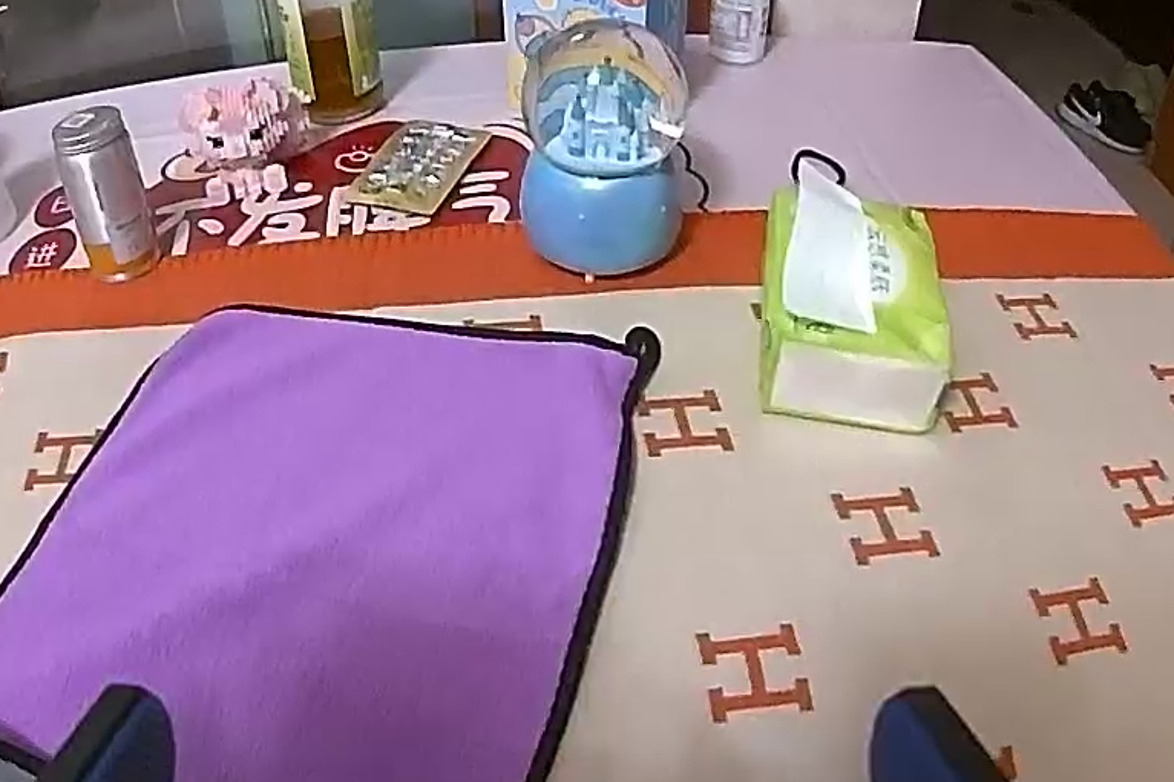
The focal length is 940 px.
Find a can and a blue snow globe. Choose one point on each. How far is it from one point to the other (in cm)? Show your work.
Can: pixel (97, 149), depth ≈ 53.2 cm
Blue snow globe: pixel (607, 86), depth ≈ 51.0 cm
Difference across the image ≈ 31.8 cm
Depth difference = 53.2 − 51.0 = 2.2 cm
Total distance = √(difference across the image² + depth difference²) = √(31.8² + 2.2²) = 31.9 cm
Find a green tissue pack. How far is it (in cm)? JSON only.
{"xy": [854, 322], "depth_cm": 45.9}
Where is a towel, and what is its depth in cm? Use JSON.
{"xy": [344, 537], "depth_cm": 44.6}
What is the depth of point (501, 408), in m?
0.495
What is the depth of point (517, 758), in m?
0.372
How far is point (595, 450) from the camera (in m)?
0.472
